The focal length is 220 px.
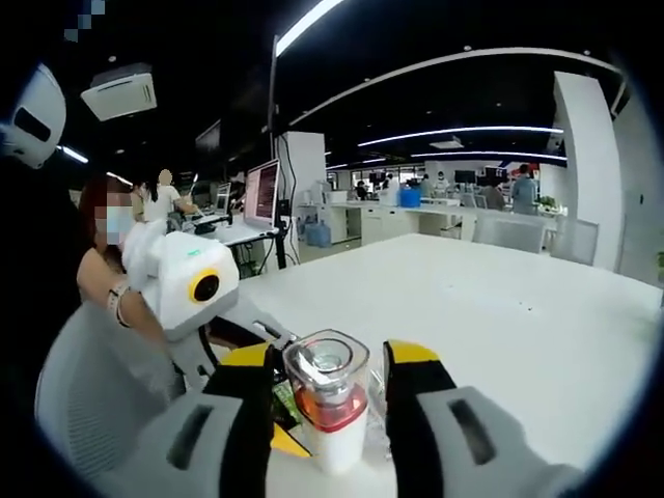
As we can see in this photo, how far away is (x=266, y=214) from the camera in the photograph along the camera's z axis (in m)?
0.739

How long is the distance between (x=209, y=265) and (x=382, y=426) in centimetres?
23.8

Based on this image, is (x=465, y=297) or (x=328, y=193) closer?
(x=465, y=297)

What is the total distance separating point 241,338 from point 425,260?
0.683m

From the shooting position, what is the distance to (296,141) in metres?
4.483

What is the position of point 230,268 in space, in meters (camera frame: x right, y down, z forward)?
(-0.072, 0.014, 0.147)

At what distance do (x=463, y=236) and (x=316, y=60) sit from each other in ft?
9.056

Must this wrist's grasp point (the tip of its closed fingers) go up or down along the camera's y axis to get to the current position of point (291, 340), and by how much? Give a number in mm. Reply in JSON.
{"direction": "down", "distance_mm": 24}

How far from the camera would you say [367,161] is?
5.267 metres

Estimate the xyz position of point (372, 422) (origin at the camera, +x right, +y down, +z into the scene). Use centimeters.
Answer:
(4.9, 19.7, 18.6)

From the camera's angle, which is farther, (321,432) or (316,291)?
(316,291)

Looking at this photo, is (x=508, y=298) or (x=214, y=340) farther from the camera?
(x=508, y=298)

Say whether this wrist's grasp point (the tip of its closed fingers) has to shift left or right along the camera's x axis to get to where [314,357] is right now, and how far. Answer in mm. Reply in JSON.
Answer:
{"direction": "left", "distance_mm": 19}

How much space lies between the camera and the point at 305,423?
0.339ft

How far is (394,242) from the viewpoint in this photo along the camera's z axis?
1012mm

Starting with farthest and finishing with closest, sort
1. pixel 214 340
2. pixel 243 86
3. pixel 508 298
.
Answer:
pixel 243 86 > pixel 508 298 > pixel 214 340

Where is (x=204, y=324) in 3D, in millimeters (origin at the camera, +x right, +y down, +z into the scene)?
(-104, 63, 153)

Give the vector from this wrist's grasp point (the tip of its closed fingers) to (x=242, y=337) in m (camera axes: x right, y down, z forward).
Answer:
(-0.086, 0.021, 0.038)

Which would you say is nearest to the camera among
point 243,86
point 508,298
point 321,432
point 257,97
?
point 321,432

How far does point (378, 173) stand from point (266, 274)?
4.991m

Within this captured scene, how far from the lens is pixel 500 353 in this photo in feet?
0.791

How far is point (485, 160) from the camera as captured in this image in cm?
430.6

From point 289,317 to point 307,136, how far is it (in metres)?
5.055

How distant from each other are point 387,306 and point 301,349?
0.376 meters

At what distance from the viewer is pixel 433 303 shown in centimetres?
43.6

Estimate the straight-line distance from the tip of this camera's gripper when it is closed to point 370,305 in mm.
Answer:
350

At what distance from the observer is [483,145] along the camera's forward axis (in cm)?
418.8
